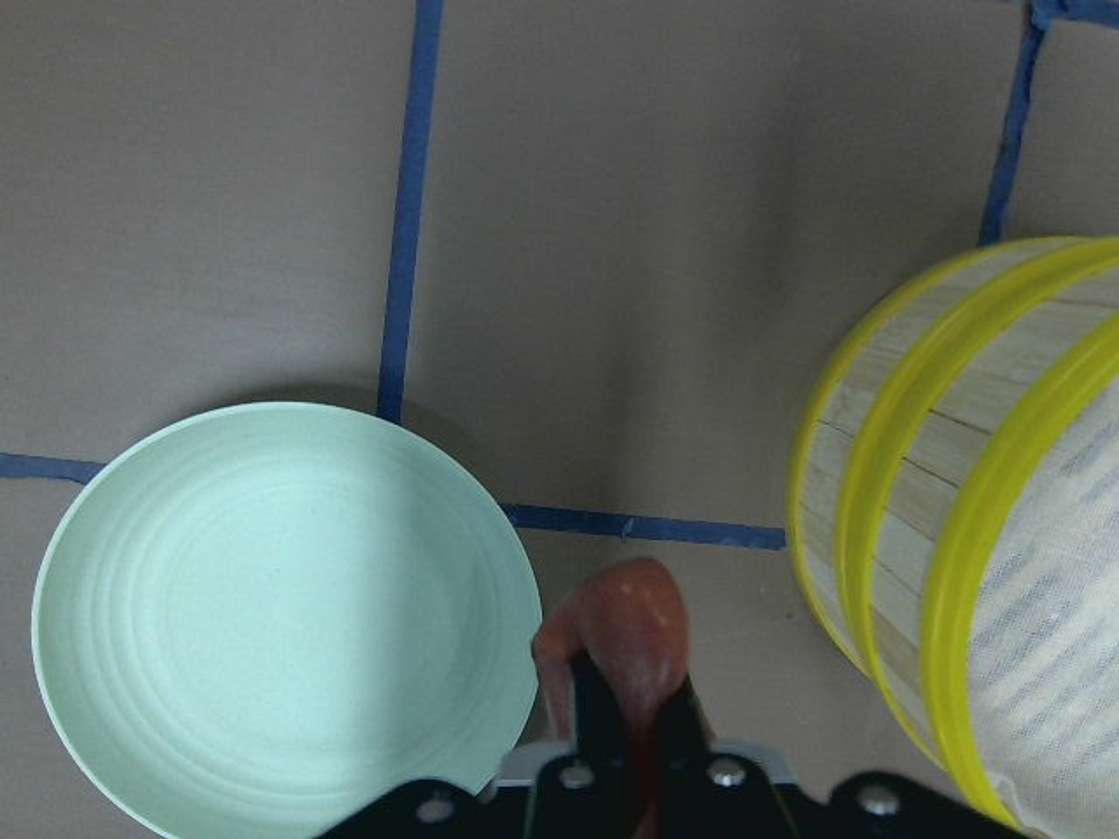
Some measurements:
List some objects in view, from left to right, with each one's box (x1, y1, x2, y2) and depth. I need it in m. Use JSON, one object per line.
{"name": "light green plate", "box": [31, 402, 540, 839], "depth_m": 0.343}
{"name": "yellow rimmed mesh basket", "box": [789, 238, 1119, 839], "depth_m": 0.243}

